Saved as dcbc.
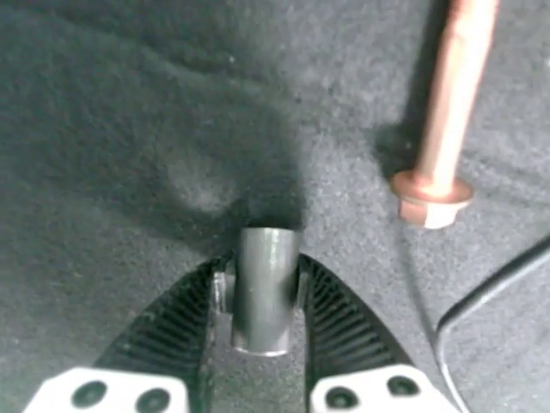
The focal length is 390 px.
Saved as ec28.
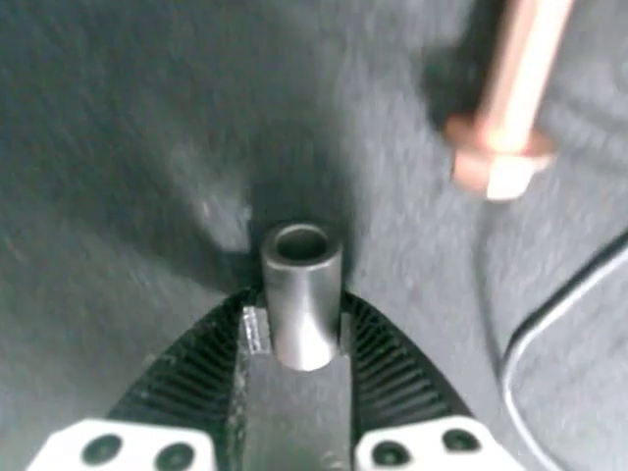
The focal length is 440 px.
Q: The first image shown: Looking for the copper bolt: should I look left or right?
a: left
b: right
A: b: right
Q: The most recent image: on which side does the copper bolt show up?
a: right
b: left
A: a: right
